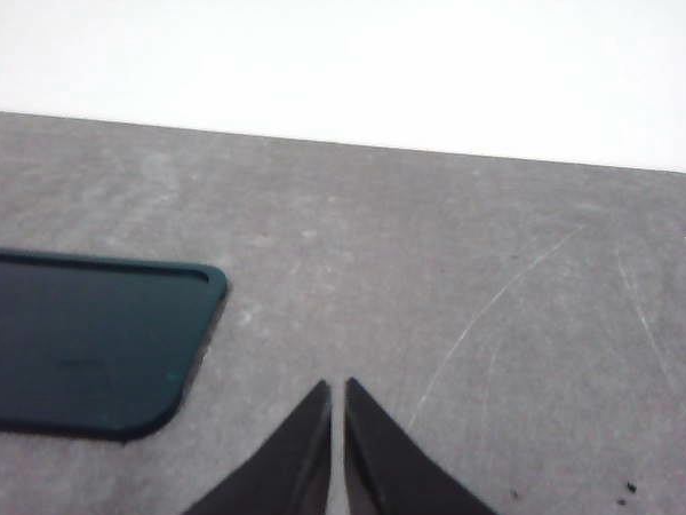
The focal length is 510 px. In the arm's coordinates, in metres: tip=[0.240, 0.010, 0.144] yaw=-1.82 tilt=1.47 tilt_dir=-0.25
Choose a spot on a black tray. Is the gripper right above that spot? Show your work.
Black tray: pixel (73, 342)
Spot straight below the gripper: below the picture
Offset right in the picture ~ -0.159 m
Offset up in the picture ~ 0.168 m
Picture right, in the arm's axes = (cos(yaw), sin(yaw)) = (cos(-1.82), sin(-1.82)) = (-0.247, -0.969)
Picture up, in the arm's axes = (-sin(yaw), cos(yaw)) = (0.969, -0.247)
Move = offset right * picture right + offset up * picture up = -0.159 * (-0.247, -0.969) + 0.168 * (0.969, -0.247) = (0.202, 0.113) m
Goal = tip + move = (0.240, 0.010) + (0.202, 0.113) = (0.442, 0.123) m
Length of the move = sqrt(0.202**2 + 0.113**2) = 0.231 m
Lined up (within 0.02 m)? 0.231 >= 0.02, so no
